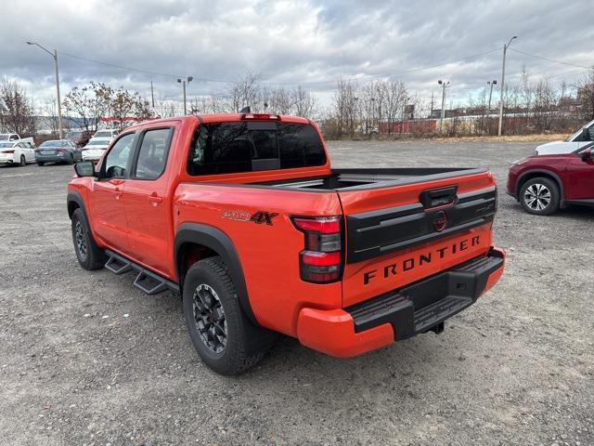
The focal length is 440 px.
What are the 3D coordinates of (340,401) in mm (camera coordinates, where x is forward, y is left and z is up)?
(2898, -283, -1174)

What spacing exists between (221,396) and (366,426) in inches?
38.7

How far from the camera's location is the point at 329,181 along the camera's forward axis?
4.60 metres

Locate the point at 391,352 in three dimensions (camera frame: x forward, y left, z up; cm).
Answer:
(349, -75, -102)

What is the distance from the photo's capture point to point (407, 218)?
261 cm

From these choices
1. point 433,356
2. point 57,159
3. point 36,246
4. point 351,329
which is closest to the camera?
point 351,329

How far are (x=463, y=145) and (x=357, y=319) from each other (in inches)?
1236

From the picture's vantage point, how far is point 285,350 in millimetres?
3568

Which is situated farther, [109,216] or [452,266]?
[109,216]

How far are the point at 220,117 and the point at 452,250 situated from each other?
2.16 metres

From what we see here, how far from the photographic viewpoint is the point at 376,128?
48.8 meters

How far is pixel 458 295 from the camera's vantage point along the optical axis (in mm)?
3051

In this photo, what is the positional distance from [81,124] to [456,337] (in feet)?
157

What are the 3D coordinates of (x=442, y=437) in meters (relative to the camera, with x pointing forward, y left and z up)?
(2.53, -0.83, -1.23)

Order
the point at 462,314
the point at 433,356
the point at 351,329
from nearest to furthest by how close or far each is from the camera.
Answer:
the point at 351,329
the point at 433,356
the point at 462,314

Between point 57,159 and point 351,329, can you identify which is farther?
point 57,159

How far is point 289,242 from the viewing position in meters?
2.44

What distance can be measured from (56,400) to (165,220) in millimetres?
1467

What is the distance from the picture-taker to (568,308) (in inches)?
167

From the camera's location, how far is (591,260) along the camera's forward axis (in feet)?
18.6

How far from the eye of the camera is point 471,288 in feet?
9.96

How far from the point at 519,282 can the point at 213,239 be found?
12.0 feet

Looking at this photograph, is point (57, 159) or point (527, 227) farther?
point (57, 159)
